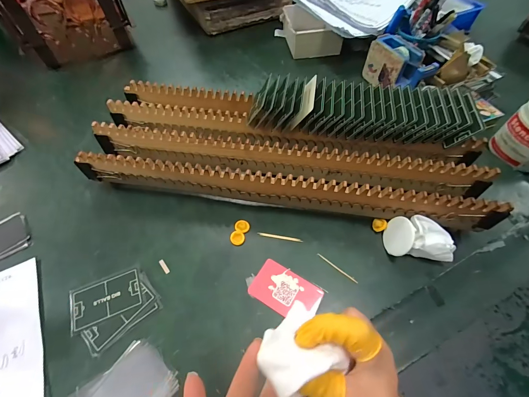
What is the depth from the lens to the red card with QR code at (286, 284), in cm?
34.8
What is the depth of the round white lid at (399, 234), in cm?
36.1
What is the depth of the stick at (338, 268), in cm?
36.6
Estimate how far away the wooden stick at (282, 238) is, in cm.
38.9
